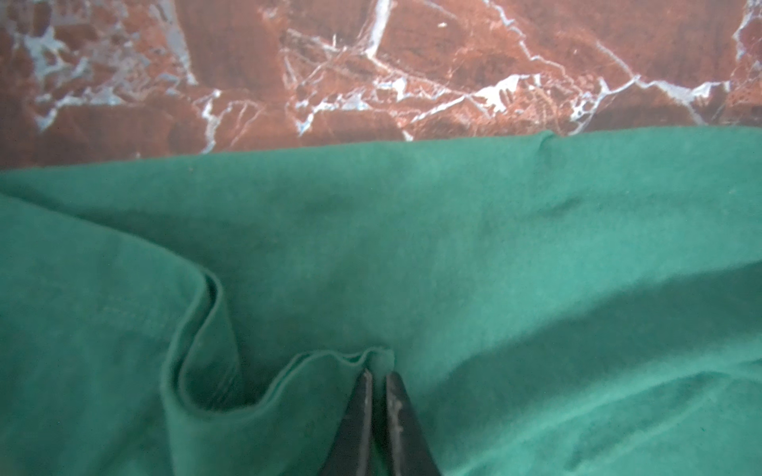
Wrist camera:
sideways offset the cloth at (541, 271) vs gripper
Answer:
63 mm to the right.
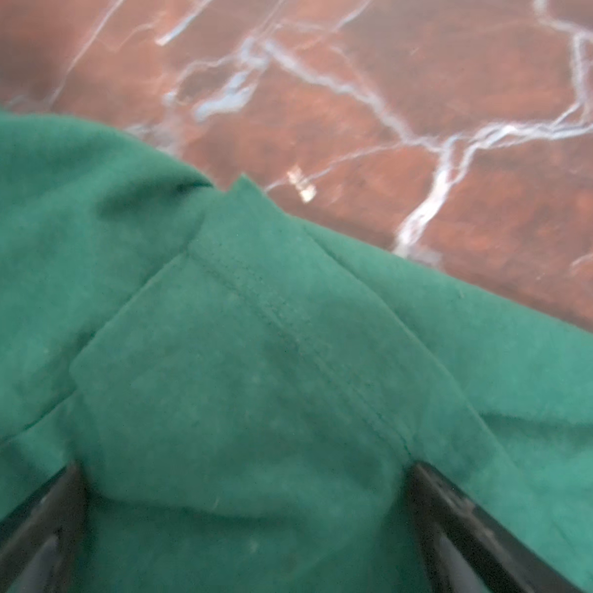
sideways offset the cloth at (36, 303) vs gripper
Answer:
62 mm to the left.
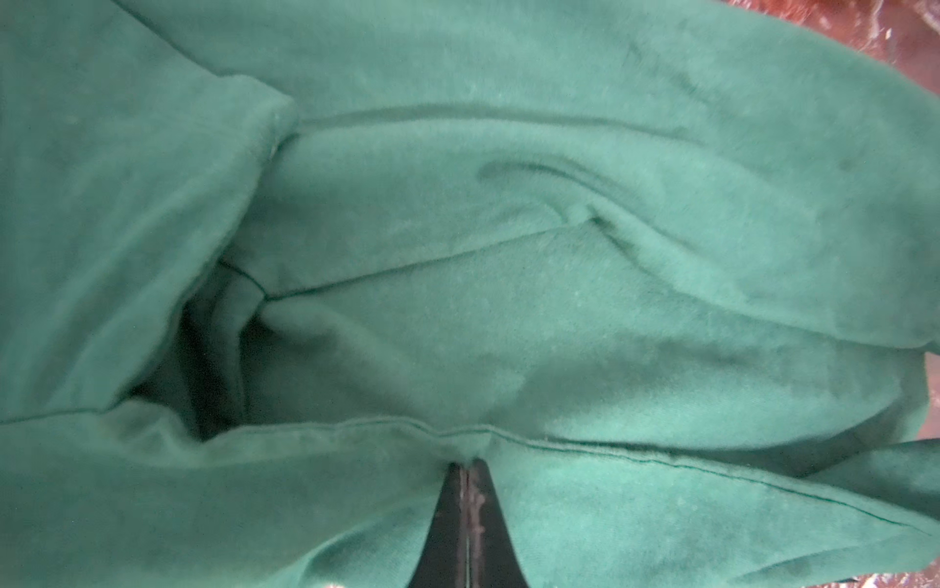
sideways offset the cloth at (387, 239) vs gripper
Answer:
27 mm to the left.
